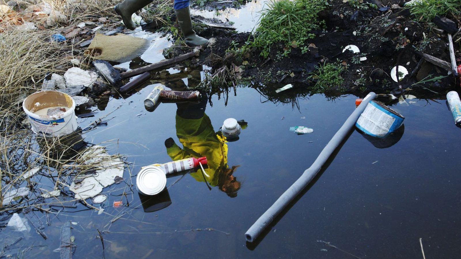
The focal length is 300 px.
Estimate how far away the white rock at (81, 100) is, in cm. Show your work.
Endpoints: (73, 99), (89, 99)
True size ≈ 24.1 cm
Size in the image = 89 − 73 = 16 px
Depth = focal length × true size / size in the image = 300 × 24.1 / 16 = 451.9 cm
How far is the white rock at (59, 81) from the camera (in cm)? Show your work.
Endpoints: (53, 73), (64, 88)
True size ≈ 30.6 cm
Size in the image = √((64 − 53)² + (88 − 73)²) = 19 px
Depth = focal length × true size / size in the image = 300 × 30.6 / 19 = 483.2 cm
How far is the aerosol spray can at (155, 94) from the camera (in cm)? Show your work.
Endpoints: (163, 85), (146, 107)
True size ≈ 40.2 cm
Size in the image = √((163 − 146)² + (107 − 85)²) = 28 px
Depth = focal length × true size / size in the image = 300 × 40.2 / 28 = 430.7 cm
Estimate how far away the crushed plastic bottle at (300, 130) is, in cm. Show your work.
Endpoints: (289, 130), (313, 130)
True size ≈ 29.6 cm
Size in the image = 313 − 289 = 24 px
Depth = focal length × true size / size in the image = 300 × 29.6 / 24 = 370.0 cm
